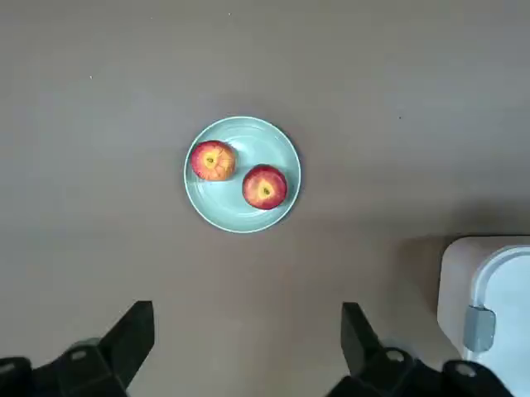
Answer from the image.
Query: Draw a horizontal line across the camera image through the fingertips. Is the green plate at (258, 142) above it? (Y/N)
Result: Y
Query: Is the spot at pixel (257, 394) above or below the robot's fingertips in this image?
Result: below
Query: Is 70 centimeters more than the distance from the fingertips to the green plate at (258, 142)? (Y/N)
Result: Y
